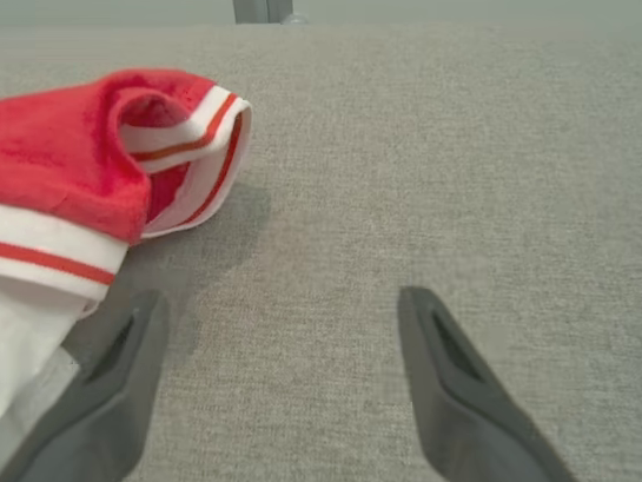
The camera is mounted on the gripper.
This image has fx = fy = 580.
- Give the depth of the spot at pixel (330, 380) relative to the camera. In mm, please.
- 180 millimetres
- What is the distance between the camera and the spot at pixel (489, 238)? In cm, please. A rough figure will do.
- 22 centimetres
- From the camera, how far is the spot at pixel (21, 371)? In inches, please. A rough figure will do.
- 6 inches
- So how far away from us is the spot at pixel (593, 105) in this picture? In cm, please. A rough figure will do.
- 29 centimetres
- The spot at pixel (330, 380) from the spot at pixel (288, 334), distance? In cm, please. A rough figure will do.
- 2 centimetres
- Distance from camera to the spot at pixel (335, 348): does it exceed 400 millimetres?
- nope
